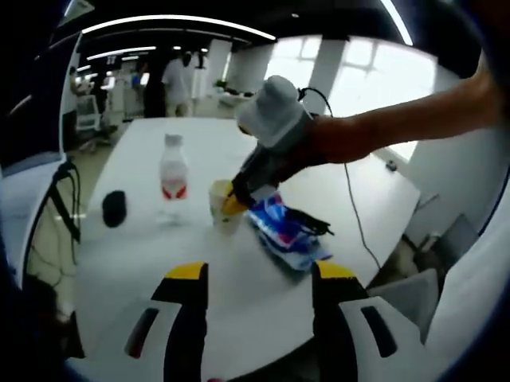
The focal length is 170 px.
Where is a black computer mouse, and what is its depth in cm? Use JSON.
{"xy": [117, 206], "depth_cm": 26.2}
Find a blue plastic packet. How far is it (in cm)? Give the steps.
Location: (284, 238)
Opposite edges: (268, 253), (300, 223)
Apparent size = sqrt((300 - 268)^2 + (253 - 223)^2) = 44 px
Physical size: about 8.6 cm
Depth = focal length * physical size / apparent size = 170 * 8.6 / 44 = 33.2 cm
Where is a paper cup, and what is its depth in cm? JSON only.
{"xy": [225, 223], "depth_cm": 27.8}
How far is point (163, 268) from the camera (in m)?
0.22
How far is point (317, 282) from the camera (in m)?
0.08
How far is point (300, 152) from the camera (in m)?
0.19
